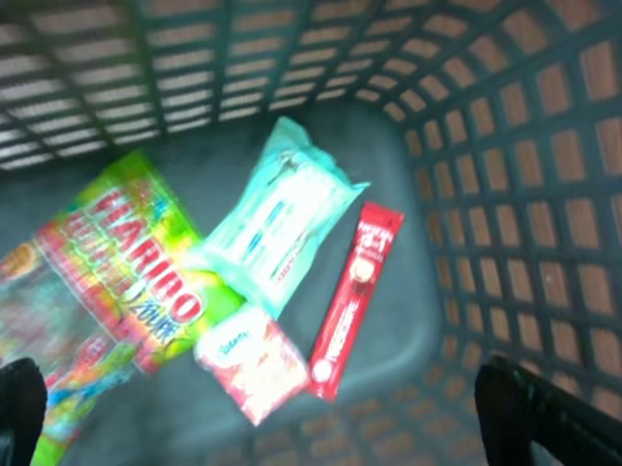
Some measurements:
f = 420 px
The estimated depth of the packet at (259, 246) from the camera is 11.7 inches.
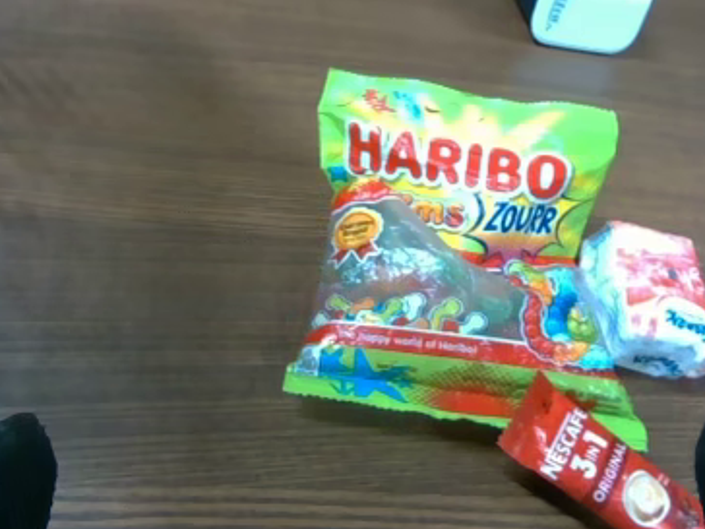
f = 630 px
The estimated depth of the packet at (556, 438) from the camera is 9.0 inches.
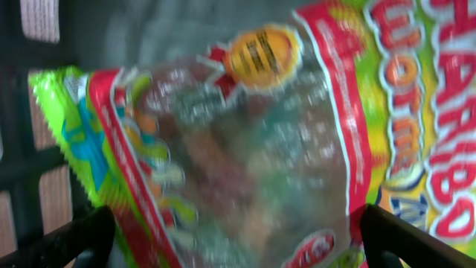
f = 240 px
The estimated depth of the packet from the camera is 3.7 inches.
